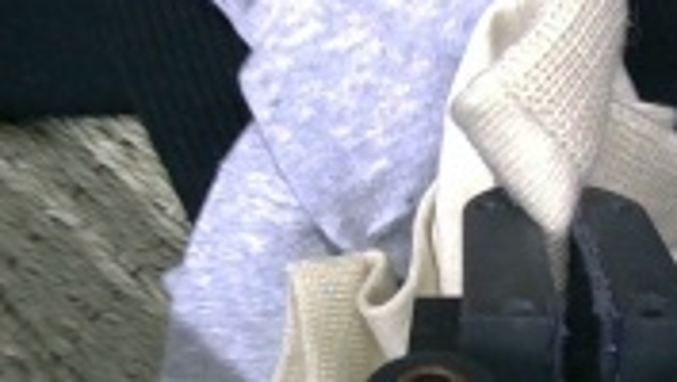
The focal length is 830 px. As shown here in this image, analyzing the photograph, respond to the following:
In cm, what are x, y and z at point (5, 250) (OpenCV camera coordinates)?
(-8.7, 1.6, 23.7)

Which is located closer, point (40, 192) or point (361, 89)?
point (361, 89)

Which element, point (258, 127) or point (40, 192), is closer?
point (258, 127)

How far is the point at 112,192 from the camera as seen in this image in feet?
0.759

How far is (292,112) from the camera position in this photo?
7.53 inches

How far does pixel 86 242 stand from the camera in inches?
9.13

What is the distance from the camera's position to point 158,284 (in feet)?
0.747

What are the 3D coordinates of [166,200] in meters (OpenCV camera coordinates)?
(-0.044, 0.003, 0.229)

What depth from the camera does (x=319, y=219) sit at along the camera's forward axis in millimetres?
188

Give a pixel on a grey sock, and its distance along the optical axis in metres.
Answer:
(334, 32), 0.194 metres

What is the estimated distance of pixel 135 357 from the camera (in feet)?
0.749

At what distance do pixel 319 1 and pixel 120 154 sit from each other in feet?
0.237

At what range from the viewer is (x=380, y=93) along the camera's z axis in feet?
0.632

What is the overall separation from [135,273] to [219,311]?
0.039m

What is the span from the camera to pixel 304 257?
19.5cm

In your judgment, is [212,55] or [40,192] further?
[40,192]

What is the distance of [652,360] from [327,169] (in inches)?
4.71

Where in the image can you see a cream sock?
(564, 89)

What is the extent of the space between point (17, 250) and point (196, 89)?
0.225 ft
